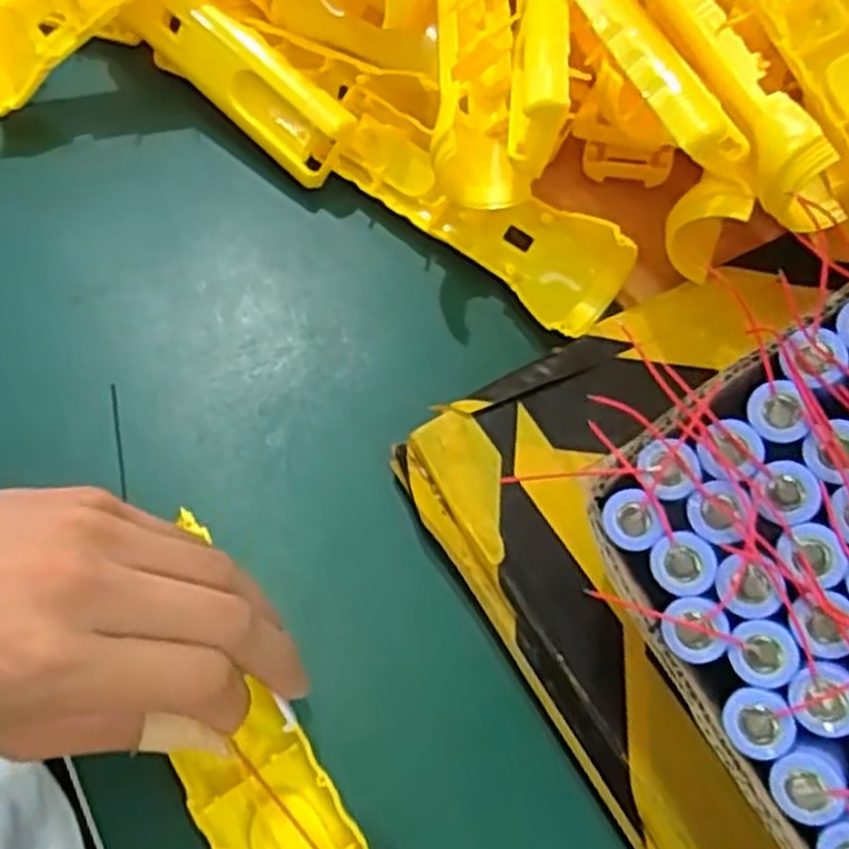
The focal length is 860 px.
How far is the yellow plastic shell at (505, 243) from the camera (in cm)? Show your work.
Opposite edges: (361, 112), (613, 301)
Real size ≈ 14.9 cm
Apparent size = √((613 - 361)² + (301 - 112)²) = 315 px
Distance = focal length · real size / apparent size = 860 · 14.9 / 315 = 40.7 cm
